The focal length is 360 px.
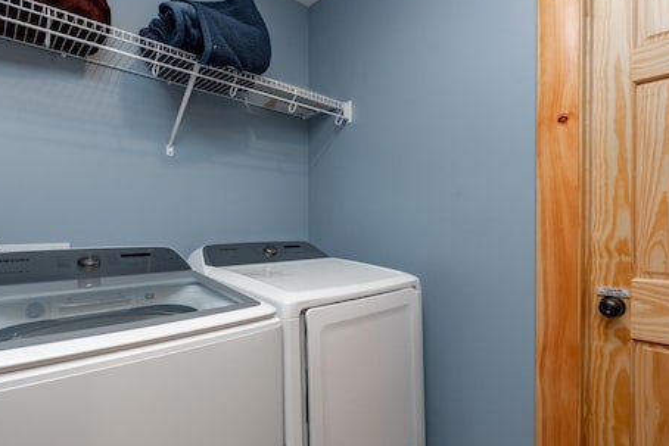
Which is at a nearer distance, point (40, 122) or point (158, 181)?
point (40, 122)

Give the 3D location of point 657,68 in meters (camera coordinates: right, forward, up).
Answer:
(0.96, 1.18, 0.46)

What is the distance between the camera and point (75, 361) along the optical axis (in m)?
0.67

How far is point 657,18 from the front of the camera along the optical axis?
1193mm

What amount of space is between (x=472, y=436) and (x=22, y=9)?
2169mm

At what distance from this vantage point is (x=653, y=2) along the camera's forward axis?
1.20 meters

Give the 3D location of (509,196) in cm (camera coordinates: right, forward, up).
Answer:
(64, 140, 9)

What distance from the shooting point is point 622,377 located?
1.22 metres

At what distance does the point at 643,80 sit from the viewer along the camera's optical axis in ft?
3.95

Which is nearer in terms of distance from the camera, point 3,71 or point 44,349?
point 44,349

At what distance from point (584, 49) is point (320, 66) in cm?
133

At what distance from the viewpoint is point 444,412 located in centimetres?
155

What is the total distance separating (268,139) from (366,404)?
1445mm

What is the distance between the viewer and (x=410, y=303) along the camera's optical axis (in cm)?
143

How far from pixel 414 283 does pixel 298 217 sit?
0.95 metres

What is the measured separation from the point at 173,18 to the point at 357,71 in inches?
36.8

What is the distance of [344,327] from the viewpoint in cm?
115

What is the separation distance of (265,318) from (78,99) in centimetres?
121

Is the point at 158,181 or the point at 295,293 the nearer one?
the point at 295,293

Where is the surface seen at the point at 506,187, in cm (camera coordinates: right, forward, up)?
(63, 141, 13)

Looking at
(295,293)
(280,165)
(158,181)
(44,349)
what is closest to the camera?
(44,349)

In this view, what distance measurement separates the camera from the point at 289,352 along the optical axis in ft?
3.30

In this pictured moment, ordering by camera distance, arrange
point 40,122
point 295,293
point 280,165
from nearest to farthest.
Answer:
1. point 295,293
2. point 40,122
3. point 280,165
